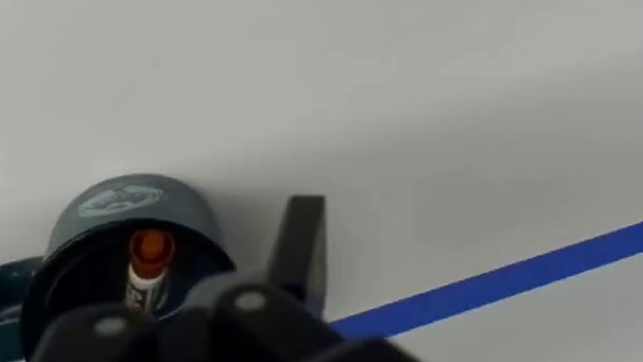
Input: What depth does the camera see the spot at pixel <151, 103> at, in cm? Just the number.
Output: 44.3
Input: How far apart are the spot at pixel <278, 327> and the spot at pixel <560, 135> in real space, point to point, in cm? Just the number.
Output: 43.2
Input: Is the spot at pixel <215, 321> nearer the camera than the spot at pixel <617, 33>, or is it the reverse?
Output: spot at pixel <215, 321>
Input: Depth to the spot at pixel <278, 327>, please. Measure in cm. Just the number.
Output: 11.1
